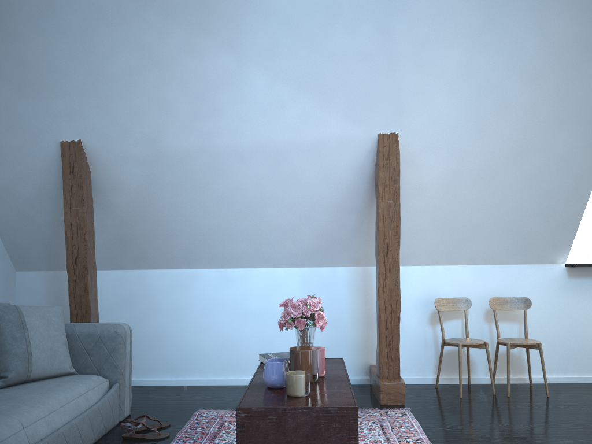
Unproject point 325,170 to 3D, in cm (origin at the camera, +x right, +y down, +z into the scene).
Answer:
(21, -37, 370)

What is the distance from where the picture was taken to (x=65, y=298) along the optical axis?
4.30m

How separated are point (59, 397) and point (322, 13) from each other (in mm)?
2588

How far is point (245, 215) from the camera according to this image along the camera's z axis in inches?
156

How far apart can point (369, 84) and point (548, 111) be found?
122 cm

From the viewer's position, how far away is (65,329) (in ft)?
10.7

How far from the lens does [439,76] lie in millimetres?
3278

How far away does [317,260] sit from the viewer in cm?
421

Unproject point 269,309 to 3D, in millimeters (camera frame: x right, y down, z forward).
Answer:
(-217, 724, 4238)

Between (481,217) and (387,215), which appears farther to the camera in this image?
(481,217)

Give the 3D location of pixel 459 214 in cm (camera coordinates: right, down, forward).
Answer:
(125, -6, 391)

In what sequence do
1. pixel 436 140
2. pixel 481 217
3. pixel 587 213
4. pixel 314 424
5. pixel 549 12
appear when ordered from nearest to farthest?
pixel 314 424 → pixel 549 12 → pixel 436 140 → pixel 481 217 → pixel 587 213

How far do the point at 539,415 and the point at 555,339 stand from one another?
42.2 inches

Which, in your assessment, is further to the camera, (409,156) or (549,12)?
(409,156)

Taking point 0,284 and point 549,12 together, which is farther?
point 0,284

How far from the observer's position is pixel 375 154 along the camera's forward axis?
3619 mm

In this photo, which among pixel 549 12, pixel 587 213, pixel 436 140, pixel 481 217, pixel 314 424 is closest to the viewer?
pixel 314 424

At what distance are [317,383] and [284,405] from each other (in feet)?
1.14

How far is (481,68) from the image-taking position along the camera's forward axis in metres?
3.24

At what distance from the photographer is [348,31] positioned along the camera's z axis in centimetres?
313

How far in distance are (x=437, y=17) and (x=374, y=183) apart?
1199 millimetres

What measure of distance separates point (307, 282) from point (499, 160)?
1.75 m

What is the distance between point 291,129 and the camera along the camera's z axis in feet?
11.5
